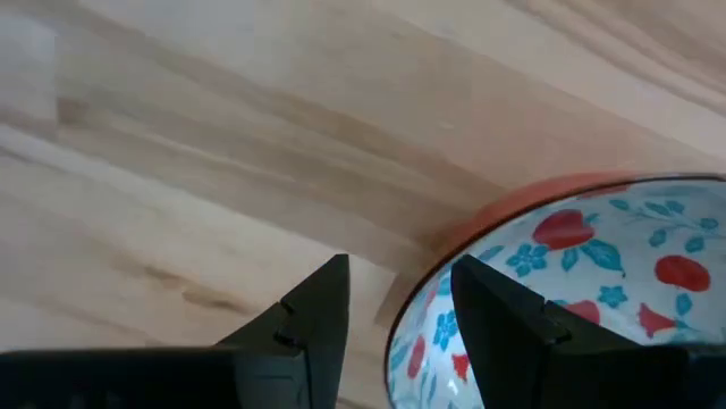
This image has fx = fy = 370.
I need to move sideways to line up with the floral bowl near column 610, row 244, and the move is 78 mm to the right.
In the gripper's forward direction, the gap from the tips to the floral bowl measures 25 mm.
